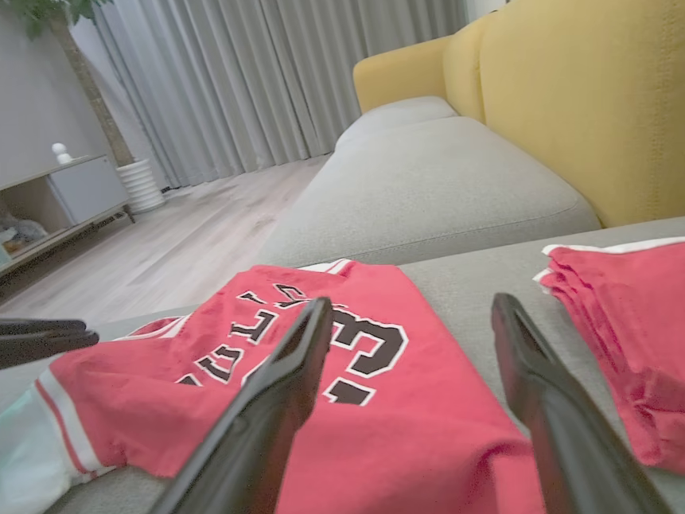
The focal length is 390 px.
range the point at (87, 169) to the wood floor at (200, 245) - 47.4 inches
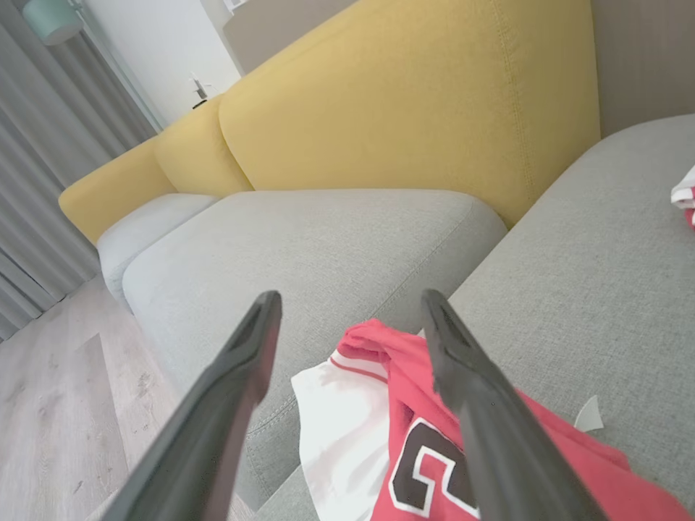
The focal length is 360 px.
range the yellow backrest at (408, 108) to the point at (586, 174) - 12.9 inches
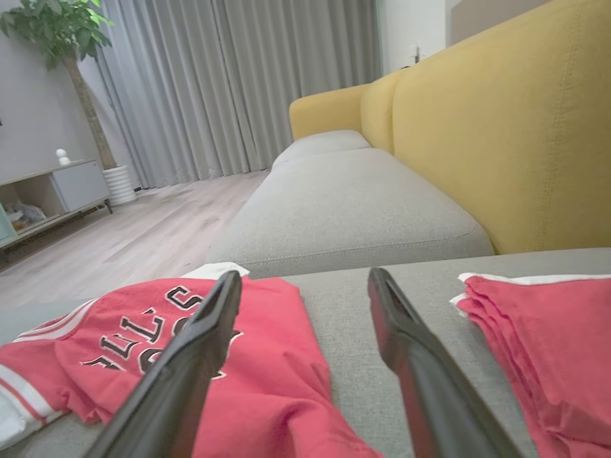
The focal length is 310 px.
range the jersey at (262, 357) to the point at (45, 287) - 72.2 inches
